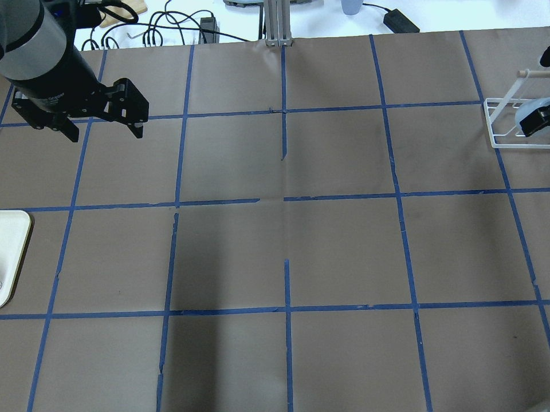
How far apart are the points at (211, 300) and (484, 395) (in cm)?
52.8
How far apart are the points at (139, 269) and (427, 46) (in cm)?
89.6
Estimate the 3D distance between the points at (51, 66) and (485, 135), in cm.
87.5
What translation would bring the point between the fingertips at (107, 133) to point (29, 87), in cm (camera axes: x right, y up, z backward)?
-1.0, 1.6, 16.2
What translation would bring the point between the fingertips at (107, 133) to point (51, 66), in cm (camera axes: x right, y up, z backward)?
1.9, 3.3, 17.4
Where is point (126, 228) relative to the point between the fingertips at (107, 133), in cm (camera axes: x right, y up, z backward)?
-8.9, -15.1, -31.1
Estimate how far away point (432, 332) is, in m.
0.752
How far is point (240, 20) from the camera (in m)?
1.225
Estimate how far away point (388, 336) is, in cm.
75.8
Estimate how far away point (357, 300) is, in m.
0.788
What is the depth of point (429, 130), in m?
0.940
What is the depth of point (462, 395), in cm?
70.9
